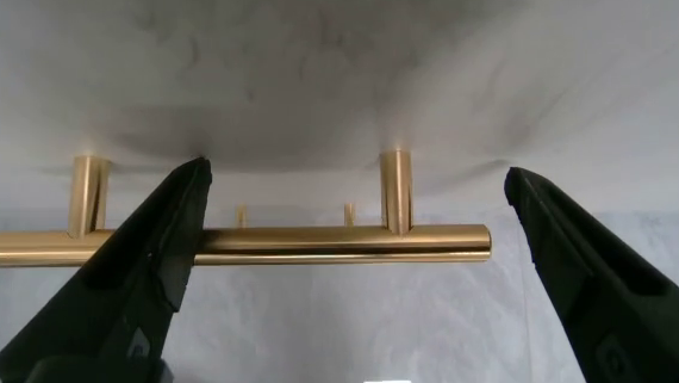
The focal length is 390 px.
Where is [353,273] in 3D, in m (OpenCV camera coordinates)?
(0.017, 0.110, 0.523)

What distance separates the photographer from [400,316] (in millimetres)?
521

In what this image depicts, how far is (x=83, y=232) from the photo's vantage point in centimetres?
11.7

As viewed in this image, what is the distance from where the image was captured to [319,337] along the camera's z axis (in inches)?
20.35

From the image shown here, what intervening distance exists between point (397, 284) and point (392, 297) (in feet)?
0.06

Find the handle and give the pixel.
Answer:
(311, 245)

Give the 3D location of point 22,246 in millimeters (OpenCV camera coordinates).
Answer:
(-94, 16, 112)

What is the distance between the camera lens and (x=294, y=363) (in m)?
0.52

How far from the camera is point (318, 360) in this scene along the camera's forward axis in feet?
1.69

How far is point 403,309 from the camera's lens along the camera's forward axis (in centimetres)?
52.2

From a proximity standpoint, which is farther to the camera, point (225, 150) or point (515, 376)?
point (515, 376)

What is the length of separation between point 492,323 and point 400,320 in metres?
0.12

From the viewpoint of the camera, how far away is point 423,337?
52.0cm

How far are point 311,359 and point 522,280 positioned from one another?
30.2 centimetres

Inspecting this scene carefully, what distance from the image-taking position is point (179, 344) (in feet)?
1.67

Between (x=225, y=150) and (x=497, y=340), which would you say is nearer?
(x=225, y=150)

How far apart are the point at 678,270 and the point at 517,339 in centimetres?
24.4
